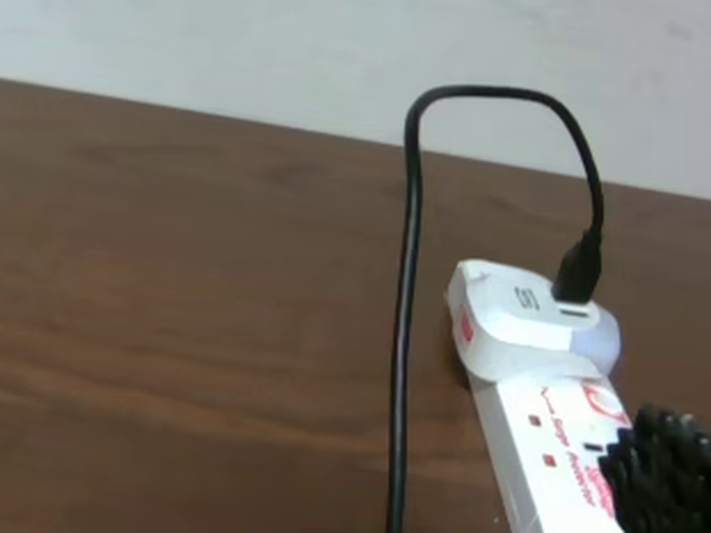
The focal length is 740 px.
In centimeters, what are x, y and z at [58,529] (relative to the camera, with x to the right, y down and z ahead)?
(-10.9, 9.7, 26.4)

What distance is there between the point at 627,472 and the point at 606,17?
1.811 ft

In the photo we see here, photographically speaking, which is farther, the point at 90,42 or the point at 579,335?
the point at 90,42

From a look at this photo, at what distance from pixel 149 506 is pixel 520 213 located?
0.37m

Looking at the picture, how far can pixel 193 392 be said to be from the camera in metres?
0.34

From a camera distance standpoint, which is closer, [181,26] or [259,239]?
[259,239]

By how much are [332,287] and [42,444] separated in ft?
0.64

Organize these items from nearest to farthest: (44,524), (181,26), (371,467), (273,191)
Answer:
(44,524) → (371,467) → (273,191) → (181,26)

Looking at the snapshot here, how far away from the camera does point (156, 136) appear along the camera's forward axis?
0.55 m

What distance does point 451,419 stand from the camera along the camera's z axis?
36.9 centimetres

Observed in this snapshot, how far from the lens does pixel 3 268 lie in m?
0.38

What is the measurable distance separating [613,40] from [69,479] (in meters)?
0.51

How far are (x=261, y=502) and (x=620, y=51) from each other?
0.46 meters

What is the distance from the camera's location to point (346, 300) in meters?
0.43

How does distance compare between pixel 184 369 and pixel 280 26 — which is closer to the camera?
pixel 184 369

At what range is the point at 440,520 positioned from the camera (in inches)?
12.44

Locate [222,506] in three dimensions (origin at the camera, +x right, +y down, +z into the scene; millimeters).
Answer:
(-53, 94, 293)

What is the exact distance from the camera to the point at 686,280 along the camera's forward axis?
546mm

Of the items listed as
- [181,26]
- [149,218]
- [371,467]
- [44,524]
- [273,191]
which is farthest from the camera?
[181,26]

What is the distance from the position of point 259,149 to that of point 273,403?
0.27 m

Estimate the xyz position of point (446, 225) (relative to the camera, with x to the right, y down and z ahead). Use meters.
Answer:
(0.060, -0.029, 0.530)

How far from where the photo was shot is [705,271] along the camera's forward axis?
0.56 m

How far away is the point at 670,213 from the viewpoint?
0.63 meters
